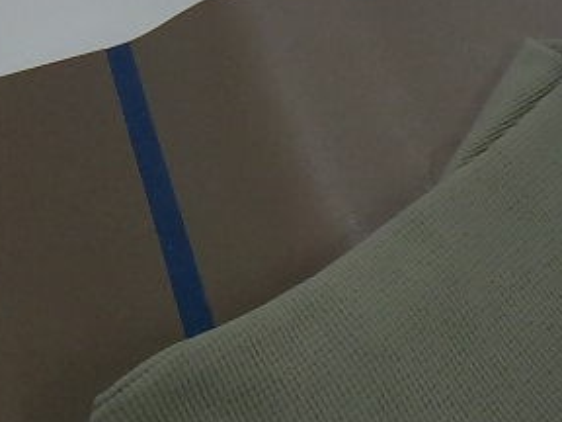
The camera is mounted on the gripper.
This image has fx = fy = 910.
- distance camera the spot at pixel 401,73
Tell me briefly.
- I'd say 0.357 m.
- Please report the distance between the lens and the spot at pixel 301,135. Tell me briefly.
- It's about 0.344 m away.
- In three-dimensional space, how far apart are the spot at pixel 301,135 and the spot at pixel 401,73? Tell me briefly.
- Just about 0.049 m.
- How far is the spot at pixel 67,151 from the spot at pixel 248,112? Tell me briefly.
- I get 0.070 m.
